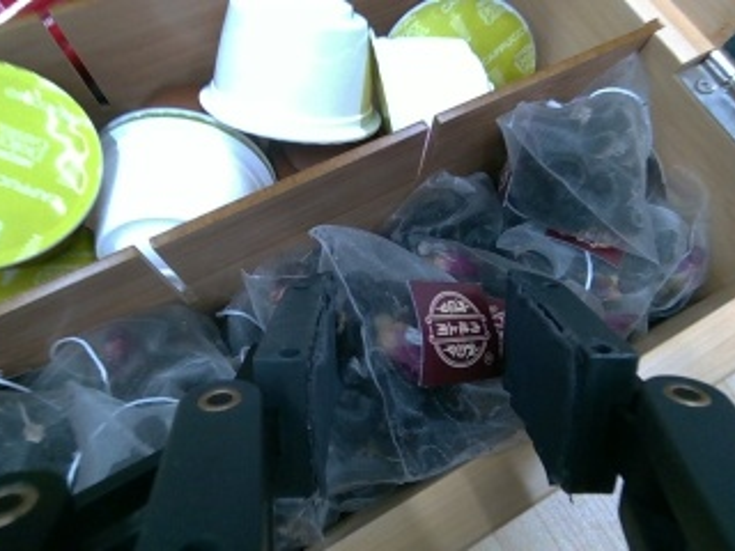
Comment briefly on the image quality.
Slightly soft and low resolution
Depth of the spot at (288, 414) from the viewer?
7.0 cm
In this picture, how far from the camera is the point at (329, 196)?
11.8 cm
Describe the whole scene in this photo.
A wooden box with compartments holds sheer mesh tea bags with dark leaves and pinkish buds on one side, and white pods with green lids on the other. A dark two-fingered gripper reaches in from the bottom of the view, with its fingers on either side of a tea bag that has a dark red tag.
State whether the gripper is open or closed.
The gripper is open, with a clear gap between its two fingers.
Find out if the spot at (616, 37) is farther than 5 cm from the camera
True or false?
True
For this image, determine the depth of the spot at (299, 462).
7.0 cm
